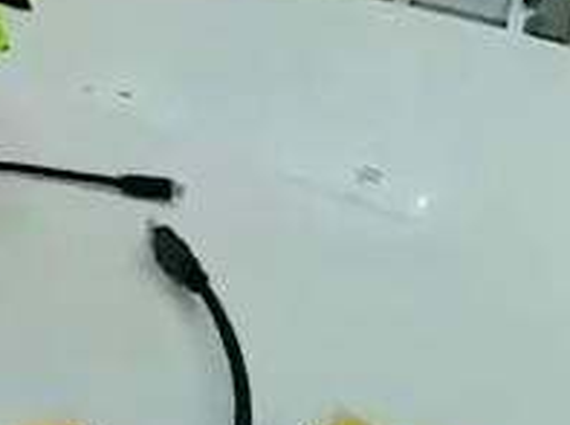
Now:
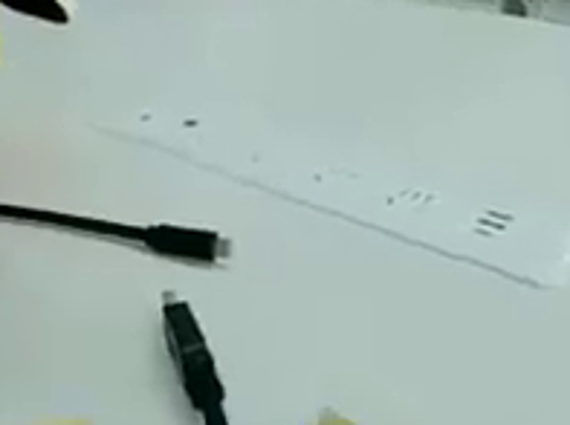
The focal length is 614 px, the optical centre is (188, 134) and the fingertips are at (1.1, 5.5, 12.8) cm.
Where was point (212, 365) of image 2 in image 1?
[196, 264]
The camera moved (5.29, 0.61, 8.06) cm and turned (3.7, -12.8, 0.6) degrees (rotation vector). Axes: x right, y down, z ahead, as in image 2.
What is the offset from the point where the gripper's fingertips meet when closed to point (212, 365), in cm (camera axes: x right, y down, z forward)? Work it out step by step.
Same point in image 1: (196, 264)
Lens distortion: significant, but it mostly cancels in the depth
Corrected for the turn = (196, 264) rotated by (-3.7, 12.8, -0.6) degrees = (339, 310)
Shift in x = 339 - 212 = 127 px
Pixels from centre = 339 - 188 = 151 px
Depth = (focal length * move right - pixels from centre * move ahead) / shift = (614 * 5.29 - 151 * 8.06) / 127 = (3248.06 - 1217.06) / 127 = 2031 / 127 = 16.0 cm
Right of the camera ~ 0.7 cm
Down from the camera ~ 6.4 cm
From the fingertips = (right, down, depth) - fingertips = (0.7, 6.4, 16.0) - (1.1, 5.5, 12.8) = (-0.4, 0.9, 3.2) cm
Would the fingertips close on that exact spot? no
